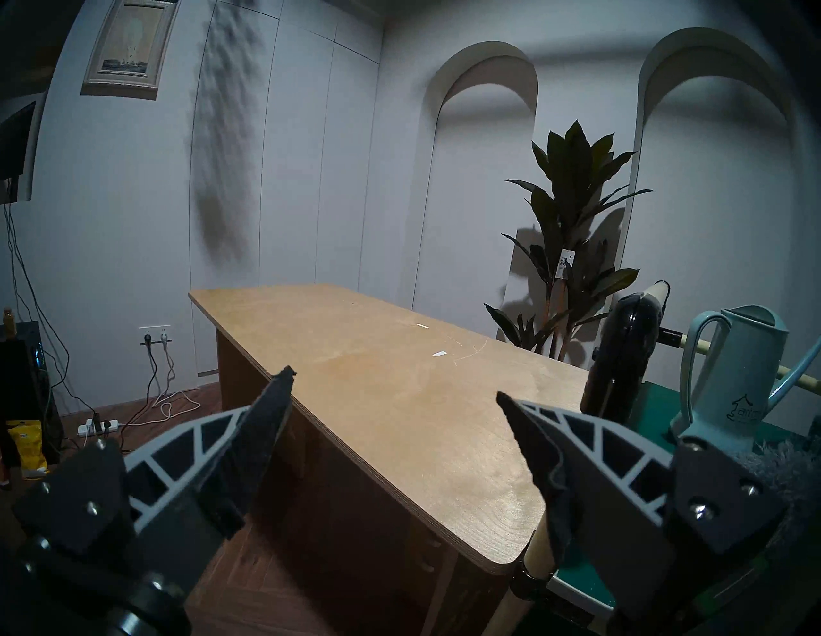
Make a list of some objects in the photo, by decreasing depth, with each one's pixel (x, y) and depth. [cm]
1. white wall socket: [155, 332]; 157.7 cm
2. potted green plant: [570, 267]; 130.8 cm
3. small white paper piece: [567, 256]; 129.8 cm
4. black cylindrical object: [630, 336]; 17.6 cm

